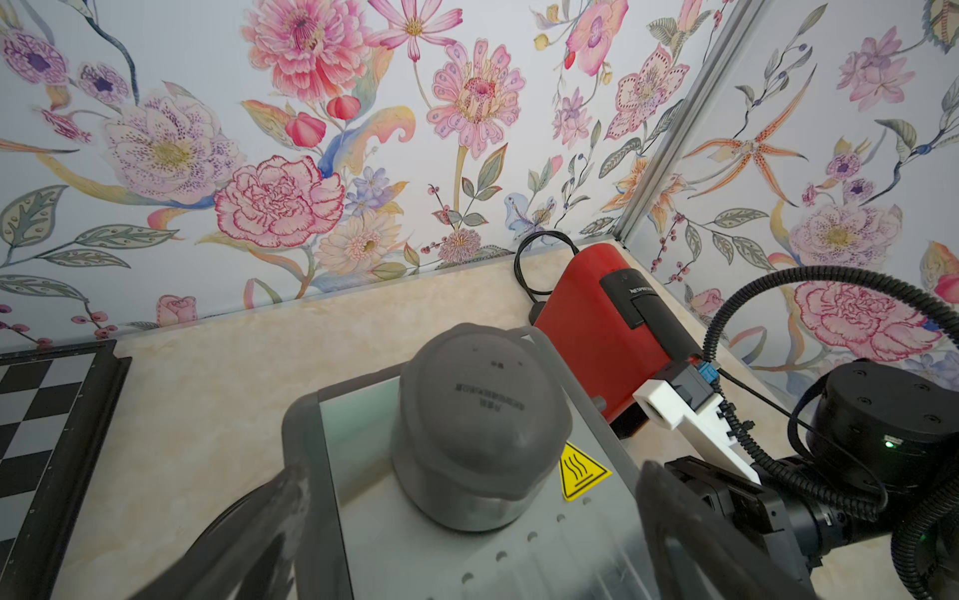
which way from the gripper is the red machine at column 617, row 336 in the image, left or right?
right

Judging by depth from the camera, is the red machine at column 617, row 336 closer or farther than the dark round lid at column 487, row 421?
farther

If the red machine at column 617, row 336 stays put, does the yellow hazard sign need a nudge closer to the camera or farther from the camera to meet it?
farther

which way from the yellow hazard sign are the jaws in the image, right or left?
left

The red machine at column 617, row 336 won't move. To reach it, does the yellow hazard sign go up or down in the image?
up

